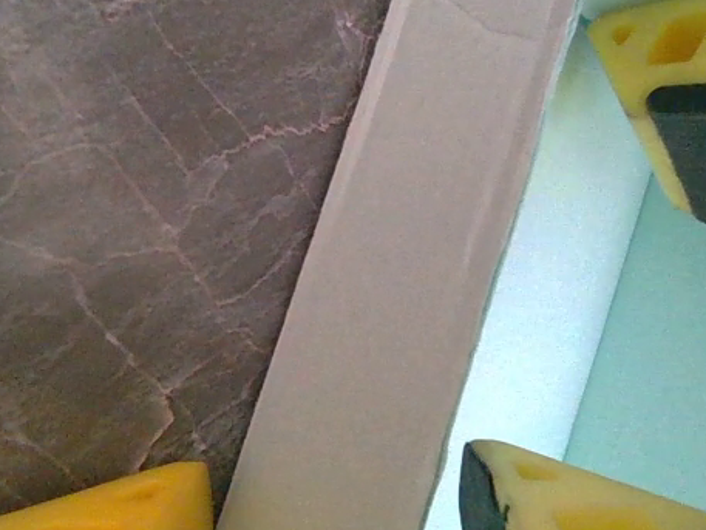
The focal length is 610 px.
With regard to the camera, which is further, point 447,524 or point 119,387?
point 447,524

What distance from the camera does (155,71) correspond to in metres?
0.079

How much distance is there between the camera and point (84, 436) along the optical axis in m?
0.082

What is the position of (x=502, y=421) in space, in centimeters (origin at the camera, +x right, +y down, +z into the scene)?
(3.4, 3.5, 14.1)

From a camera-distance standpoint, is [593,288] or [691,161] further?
[593,288]

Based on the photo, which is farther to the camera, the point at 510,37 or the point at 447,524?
the point at 447,524

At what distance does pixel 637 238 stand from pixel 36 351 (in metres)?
0.145

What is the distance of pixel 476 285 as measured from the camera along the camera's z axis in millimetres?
84

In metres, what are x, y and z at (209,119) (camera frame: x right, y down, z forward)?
(-0.020, -0.021, 0.085)

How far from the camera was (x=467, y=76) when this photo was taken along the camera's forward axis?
0.291ft

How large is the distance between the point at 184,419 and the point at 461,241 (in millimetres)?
49

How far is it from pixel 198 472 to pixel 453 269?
0.152ft

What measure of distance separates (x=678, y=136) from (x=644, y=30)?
0.075 feet

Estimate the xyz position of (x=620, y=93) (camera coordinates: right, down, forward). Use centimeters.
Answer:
(4.7, -3.0, 10.7)

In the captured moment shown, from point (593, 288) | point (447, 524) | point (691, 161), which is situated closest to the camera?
point (691, 161)

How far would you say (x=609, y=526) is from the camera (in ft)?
0.239

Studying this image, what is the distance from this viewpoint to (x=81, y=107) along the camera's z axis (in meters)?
0.074

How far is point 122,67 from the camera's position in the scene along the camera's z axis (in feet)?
0.251

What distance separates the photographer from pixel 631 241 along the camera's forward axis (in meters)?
0.162

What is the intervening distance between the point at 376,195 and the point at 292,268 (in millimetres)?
18

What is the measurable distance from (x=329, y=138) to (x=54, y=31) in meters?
0.043

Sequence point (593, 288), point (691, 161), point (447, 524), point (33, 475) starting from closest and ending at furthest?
point (33, 475) < point (691, 161) < point (447, 524) < point (593, 288)

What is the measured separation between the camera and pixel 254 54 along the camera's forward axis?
0.088m
